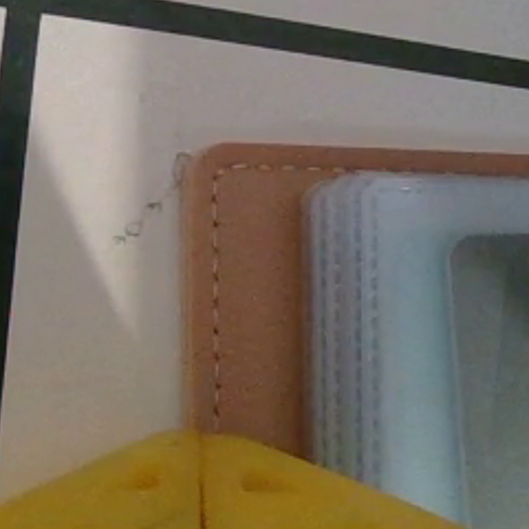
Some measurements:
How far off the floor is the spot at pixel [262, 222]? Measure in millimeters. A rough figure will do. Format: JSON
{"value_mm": 0}

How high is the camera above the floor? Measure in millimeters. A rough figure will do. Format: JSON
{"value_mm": 97}

